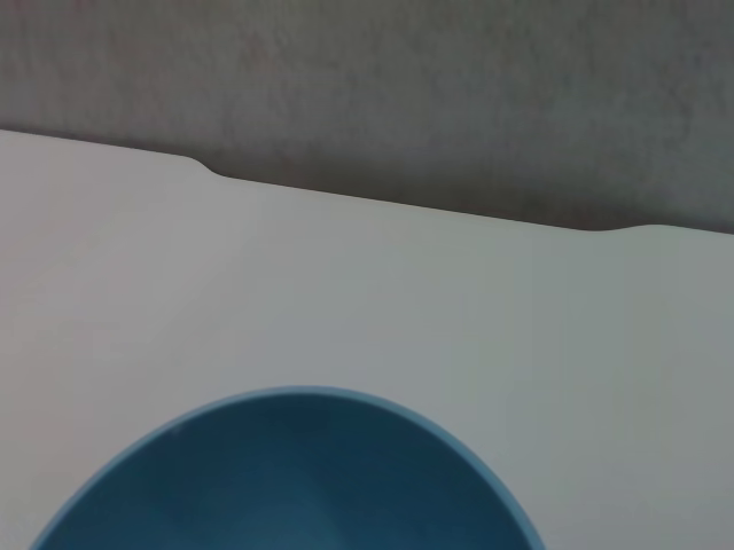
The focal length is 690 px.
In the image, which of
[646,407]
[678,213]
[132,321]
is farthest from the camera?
[678,213]

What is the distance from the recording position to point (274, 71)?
52.9 centimetres

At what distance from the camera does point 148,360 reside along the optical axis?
15.85 inches

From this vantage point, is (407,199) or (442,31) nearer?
(442,31)

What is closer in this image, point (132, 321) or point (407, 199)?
point (132, 321)

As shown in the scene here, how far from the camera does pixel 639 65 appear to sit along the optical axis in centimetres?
44.9

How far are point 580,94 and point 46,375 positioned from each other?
0.378 m

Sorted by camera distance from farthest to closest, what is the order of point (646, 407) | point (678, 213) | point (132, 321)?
1. point (678, 213)
2. point (132, 321)
3. point (646, 407)

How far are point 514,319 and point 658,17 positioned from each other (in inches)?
8.05

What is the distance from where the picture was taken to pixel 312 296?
0.442 metres

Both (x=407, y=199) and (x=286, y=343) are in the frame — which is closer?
(x=286, y=343)

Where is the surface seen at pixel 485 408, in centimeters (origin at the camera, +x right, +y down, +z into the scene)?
(5.9, 7.0, 36.9)

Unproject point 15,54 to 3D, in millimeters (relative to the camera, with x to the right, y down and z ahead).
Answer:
(-303, -188, 591)

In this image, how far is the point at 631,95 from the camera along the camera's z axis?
0.463 meters

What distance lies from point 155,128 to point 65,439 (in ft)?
1.042

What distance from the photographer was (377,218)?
19.90 inches

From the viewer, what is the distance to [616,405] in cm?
36.8

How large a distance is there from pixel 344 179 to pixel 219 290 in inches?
6.68

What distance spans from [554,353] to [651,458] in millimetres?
78

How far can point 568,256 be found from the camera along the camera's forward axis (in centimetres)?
46.3

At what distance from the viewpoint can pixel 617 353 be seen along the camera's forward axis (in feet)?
1.298

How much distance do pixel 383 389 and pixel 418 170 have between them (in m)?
0.222

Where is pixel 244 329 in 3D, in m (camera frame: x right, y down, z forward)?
(-0.079, 0.032, 0.420)
